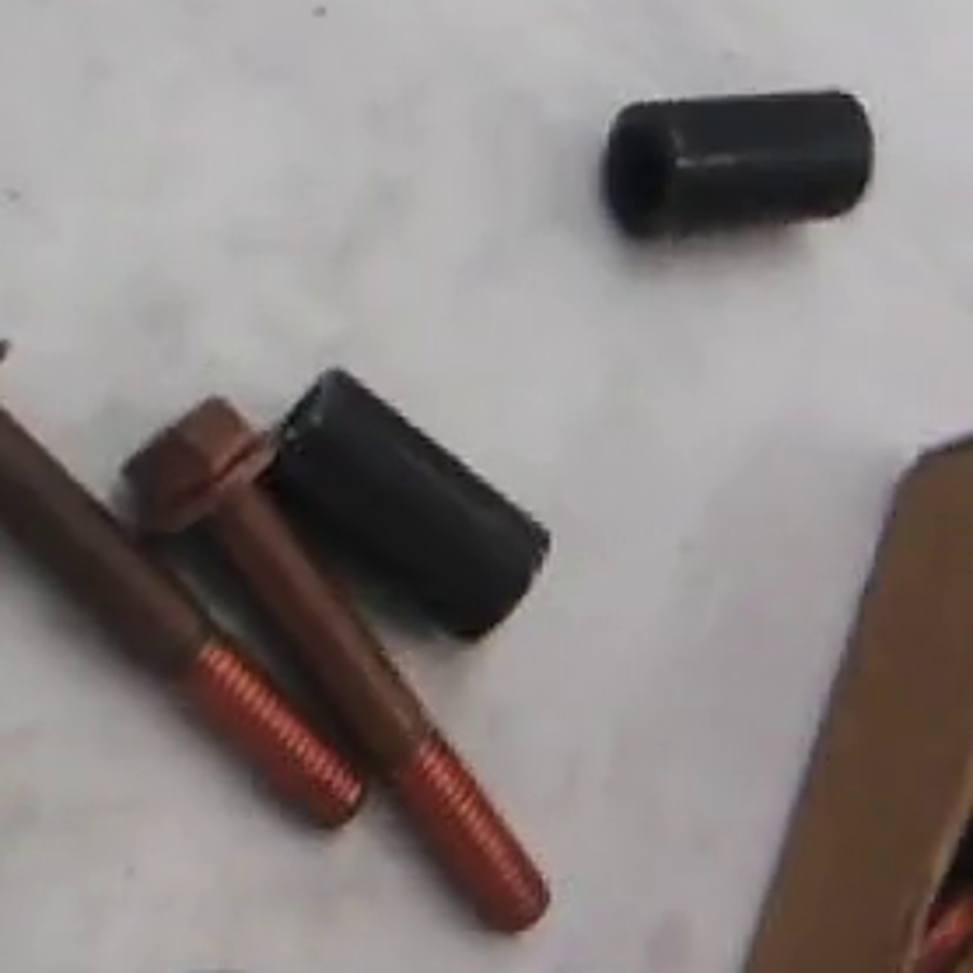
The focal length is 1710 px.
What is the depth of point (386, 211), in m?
0.223
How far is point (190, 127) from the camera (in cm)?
21.4
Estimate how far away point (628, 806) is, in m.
0.224
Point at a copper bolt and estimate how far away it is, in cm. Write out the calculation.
Pixel: (197, 470)
Endpoints: (161, 432), (530, 858)
Apparent size = sqrt((530 - 161)^2 + (858 - 432)^2) = 564 px
Real size ≈ 6.8 cm
Distance = focal length * real size / apparent size = 1710 * 6.8 / 564 = 20.6 cm
